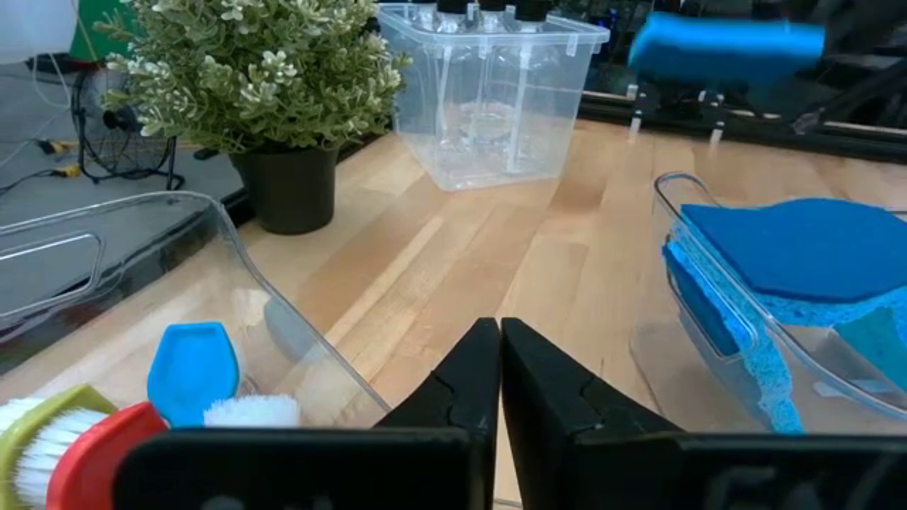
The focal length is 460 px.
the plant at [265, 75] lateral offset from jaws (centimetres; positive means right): -12.5
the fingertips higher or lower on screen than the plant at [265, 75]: lower
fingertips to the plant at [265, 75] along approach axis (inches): 7.7
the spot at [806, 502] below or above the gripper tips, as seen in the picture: below
